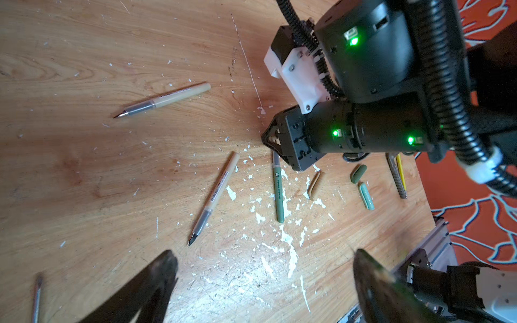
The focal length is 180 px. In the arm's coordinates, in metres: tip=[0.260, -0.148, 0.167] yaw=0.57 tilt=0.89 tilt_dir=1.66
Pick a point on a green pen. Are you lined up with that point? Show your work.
Green pen: at (277, 169)
Going straight down, the gripper lands at: (199, 234)
Error right in the picture ≈ 0.119 m
Error up in the picture ≈ 0.087 m
Picture right, in the arm's axes = (cos(yaw), sin(yaw)) = (cos(0.57), sin(0.57)) = (0.842, 0.540)
Picture up, in the arm's axes = (-sin(yaw), cos(yaw)) = (-0.540, 0.842)
Move = error right * picture right + error up * picture up = 0.119 * (0.842, 0.540) + 0.087 * (-0.540, 0.842) = (0.053, 0.138) m
New position = tip + move = (0.260, -0.148) + (0.053, 0.138) = (0.313, -0.010) m
Length of the move = sqrt(0.053^2 + 0.138^2) = 0.148 m
Lined up (within 0.02 m)? 0.148 >= 0.02, so no
